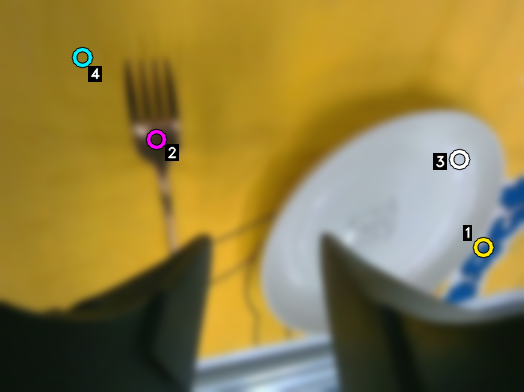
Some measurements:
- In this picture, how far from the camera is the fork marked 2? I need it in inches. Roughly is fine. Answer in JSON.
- {"result_in": 7}
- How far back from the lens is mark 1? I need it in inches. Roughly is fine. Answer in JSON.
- {"result_in": 13}
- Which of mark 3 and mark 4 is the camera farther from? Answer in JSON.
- {"result": "mark 3"}
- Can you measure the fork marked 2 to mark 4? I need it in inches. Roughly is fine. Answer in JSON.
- {"result_in": 2}
